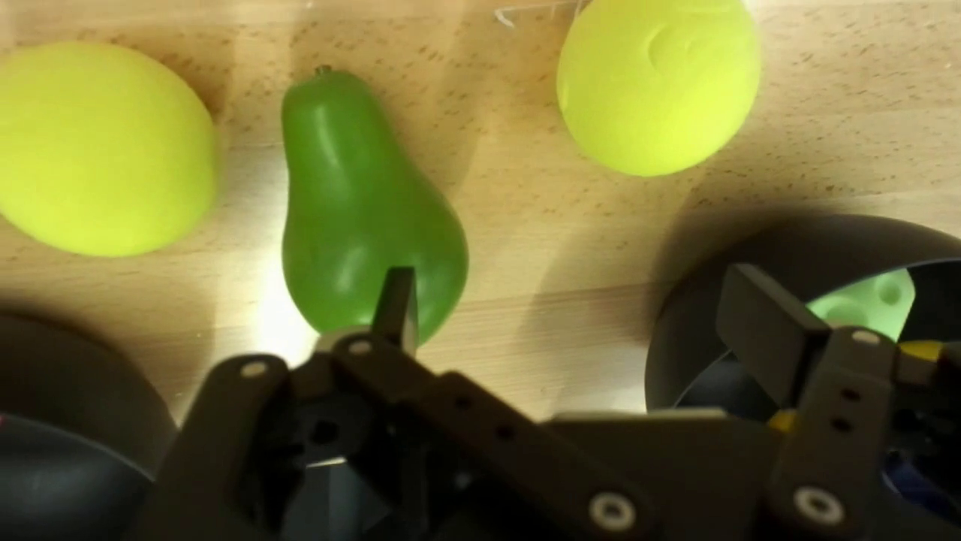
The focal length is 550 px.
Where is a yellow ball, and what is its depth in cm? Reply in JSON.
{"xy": [105, 150], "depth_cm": 14.6}
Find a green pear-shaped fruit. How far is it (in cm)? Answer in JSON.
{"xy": [353, 204], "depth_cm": 16.2}
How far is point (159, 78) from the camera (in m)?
0.153
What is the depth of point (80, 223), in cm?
15.4
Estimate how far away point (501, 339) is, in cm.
26.8
